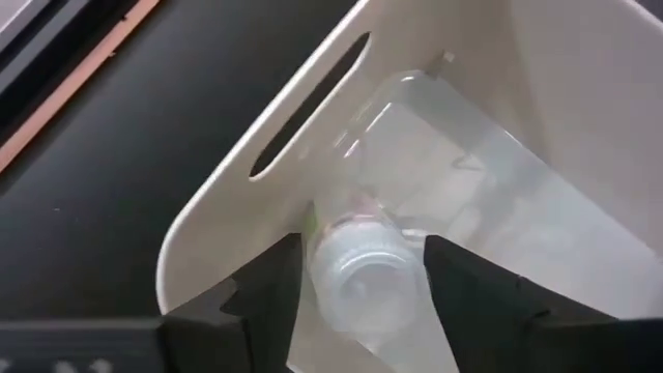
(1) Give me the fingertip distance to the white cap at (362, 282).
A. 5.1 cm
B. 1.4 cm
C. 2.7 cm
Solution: B. 1.4 cm
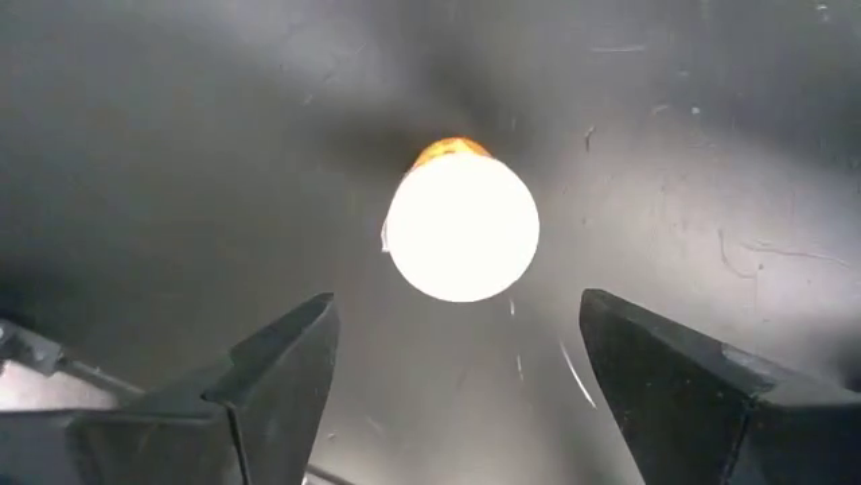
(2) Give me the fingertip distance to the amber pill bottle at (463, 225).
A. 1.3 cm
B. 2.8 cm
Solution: B. 2.8 cm
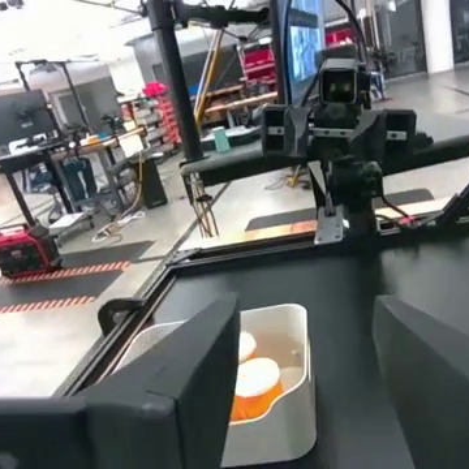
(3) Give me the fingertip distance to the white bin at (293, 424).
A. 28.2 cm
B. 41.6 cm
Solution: A. 28.2 cm
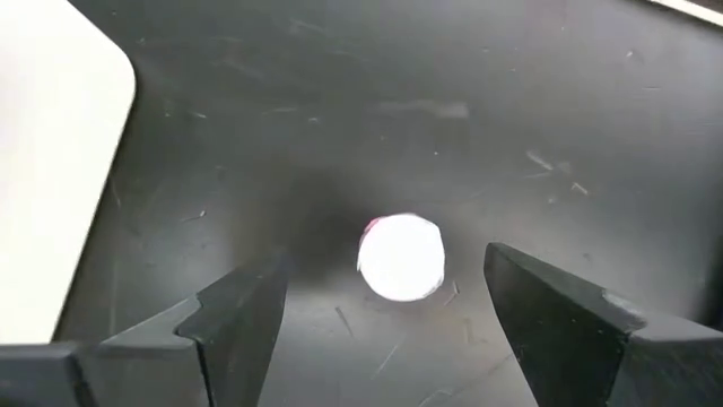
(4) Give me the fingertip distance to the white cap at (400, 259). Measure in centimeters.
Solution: 0.5 cm
